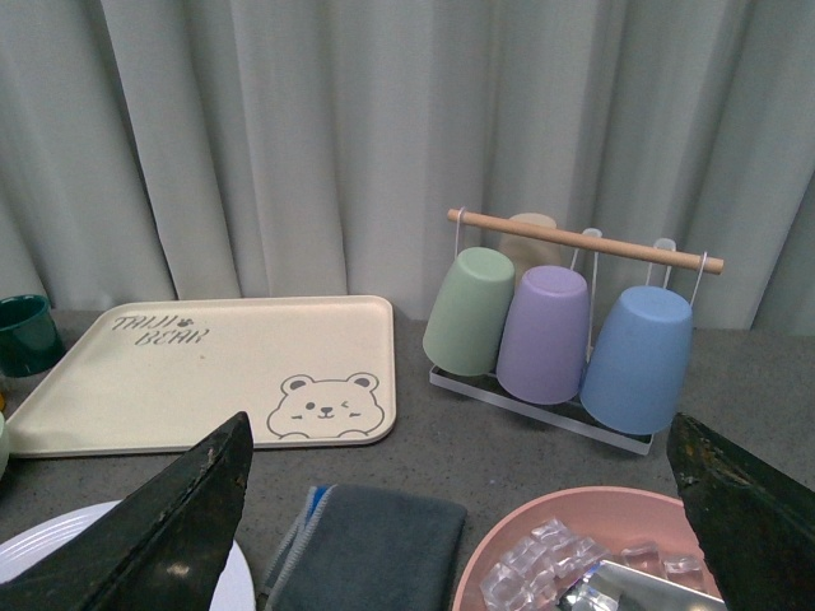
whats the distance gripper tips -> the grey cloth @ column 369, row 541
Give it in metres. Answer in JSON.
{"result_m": 0.308}
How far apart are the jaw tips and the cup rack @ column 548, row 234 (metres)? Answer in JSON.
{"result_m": 0.418}
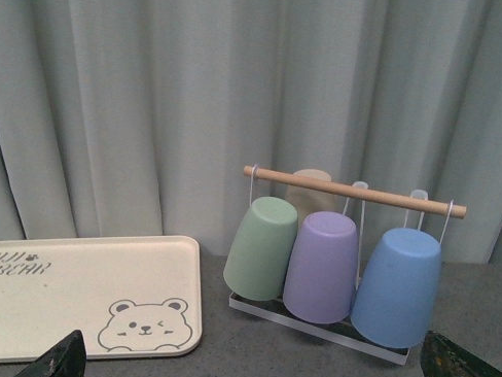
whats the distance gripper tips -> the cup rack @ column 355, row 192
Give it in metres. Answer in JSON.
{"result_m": 0.411}
